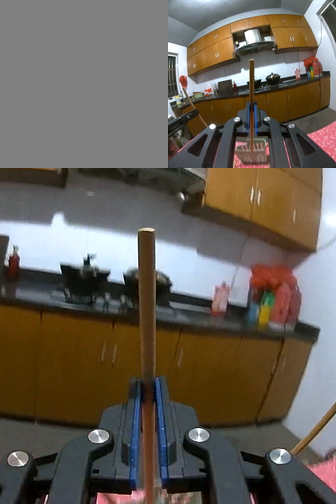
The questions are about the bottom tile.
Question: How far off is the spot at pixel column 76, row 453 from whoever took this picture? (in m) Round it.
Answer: Around 0.07 meters

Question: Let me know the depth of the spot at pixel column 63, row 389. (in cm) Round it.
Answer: Around 135 centimeters

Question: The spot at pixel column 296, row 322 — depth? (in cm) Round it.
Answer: Around 207 centimeters

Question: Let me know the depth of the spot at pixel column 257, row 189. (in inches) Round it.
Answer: Around 62 inches

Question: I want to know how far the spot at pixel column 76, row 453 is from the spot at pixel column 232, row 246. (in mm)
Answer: Around 2194 millimeters

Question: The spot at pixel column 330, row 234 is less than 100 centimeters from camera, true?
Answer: No

